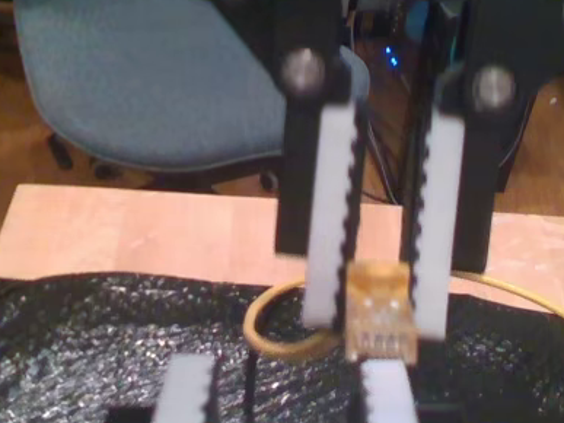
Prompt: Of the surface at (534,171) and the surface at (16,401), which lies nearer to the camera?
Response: the surface at (16,401)

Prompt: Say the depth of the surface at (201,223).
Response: ~698 mm

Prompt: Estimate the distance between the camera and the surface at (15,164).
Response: ~1993 mm

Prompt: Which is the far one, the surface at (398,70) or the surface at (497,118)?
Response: the surface at (398,70)

